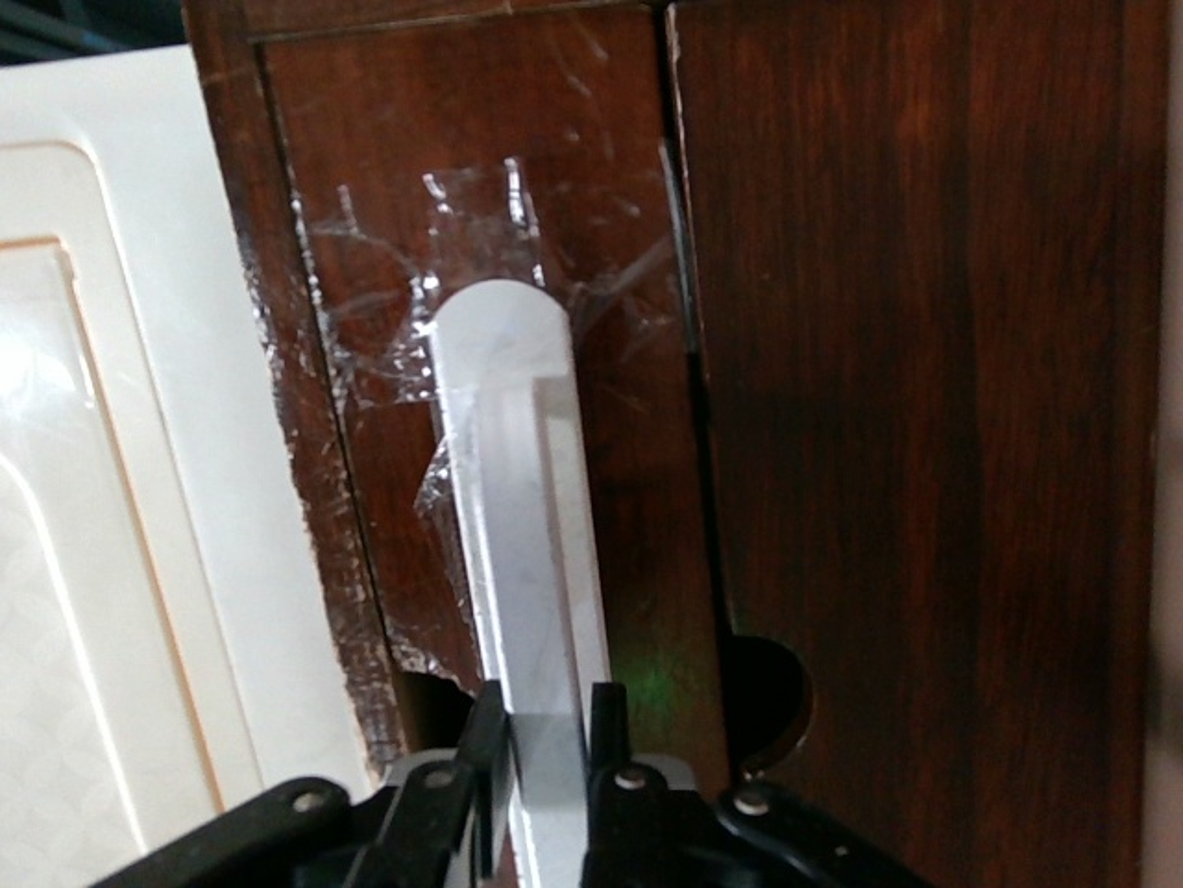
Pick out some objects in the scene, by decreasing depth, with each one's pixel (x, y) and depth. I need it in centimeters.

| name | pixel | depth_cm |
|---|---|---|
| white panel door | [167, 659] | 17.9 |
| dark wooden cabinet | [871, 474] | 17.0 |
| clear tape | [483, 222] | 15.2 |

